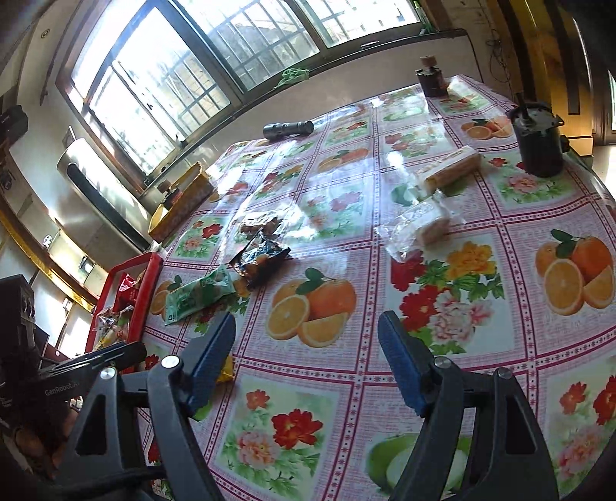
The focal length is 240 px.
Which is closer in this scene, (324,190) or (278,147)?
(324,190)

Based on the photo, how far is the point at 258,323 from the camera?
0.23 m

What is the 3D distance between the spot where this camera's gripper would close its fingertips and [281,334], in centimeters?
8.6

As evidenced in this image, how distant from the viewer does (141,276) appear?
0.32 m

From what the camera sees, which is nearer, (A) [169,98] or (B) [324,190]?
(B) [324,190]

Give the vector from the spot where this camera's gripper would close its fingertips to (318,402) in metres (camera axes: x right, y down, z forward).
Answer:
(0.008, 0.070, 0.017)

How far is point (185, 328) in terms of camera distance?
27.8 centimetres

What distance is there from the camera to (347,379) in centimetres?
14.9

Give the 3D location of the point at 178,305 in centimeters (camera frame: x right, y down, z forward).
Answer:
(-17.8, 7.2, 29.2)

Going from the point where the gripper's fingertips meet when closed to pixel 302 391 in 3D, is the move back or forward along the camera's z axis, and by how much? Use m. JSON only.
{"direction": "forward", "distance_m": 0.029}

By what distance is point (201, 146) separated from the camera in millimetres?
1363

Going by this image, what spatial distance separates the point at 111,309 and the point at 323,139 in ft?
1.76

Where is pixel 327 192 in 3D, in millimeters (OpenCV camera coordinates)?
(29, -83, 311)

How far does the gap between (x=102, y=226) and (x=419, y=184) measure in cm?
225.9

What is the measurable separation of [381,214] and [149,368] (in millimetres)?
363

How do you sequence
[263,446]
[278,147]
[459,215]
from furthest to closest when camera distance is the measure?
[278,147], [459,215], [263,446]

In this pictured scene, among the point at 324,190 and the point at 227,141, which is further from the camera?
the point at 227,141

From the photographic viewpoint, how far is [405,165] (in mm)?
266

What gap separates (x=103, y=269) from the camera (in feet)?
4.98

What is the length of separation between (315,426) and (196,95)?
1.90 meters

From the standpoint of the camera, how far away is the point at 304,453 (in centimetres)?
12.2

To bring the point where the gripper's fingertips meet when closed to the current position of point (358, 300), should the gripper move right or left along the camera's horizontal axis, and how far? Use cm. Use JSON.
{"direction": "right", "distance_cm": 4.2}

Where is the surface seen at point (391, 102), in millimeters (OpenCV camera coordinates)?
(191, -338, 425)

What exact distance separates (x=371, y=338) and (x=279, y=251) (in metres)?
0.14

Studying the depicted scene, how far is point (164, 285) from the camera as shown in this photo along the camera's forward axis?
34.0 centimetres

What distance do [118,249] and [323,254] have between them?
224.4cm

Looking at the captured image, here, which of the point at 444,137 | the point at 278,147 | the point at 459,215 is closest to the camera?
the point at 459,215
